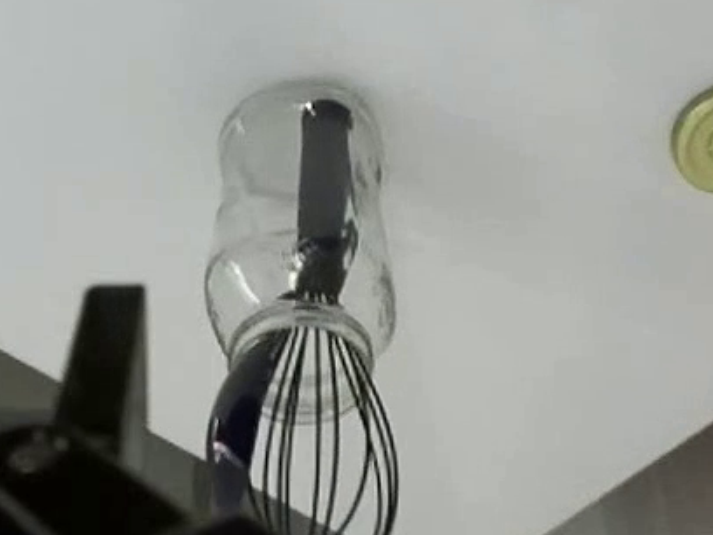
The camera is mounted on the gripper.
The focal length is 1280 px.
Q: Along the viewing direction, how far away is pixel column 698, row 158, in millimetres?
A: About 682mm.
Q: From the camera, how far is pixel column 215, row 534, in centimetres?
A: I'd say 9.7cm.
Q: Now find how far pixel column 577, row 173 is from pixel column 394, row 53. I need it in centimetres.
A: About 12.6cm apart.
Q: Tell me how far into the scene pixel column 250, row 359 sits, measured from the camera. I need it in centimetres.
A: Its depth is about 52.7cm.
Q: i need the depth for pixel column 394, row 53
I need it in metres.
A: Around 0.647m.
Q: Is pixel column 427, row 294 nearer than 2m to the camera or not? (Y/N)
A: Y.
